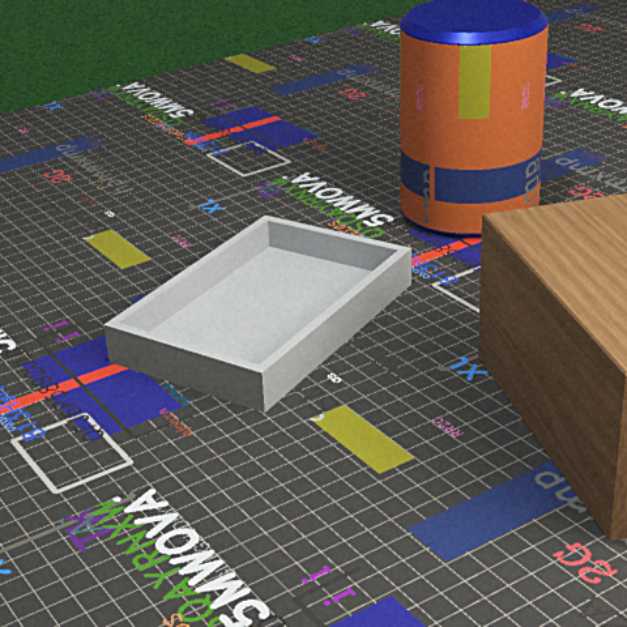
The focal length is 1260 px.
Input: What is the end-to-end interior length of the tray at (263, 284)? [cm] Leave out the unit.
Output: 12
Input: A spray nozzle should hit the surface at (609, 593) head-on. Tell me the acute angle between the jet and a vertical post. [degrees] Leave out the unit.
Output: 0
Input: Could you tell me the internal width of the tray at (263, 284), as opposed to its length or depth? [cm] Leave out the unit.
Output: 8
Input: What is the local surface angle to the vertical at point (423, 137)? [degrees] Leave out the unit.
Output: 0
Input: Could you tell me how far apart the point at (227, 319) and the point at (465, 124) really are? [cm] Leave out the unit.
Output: 16
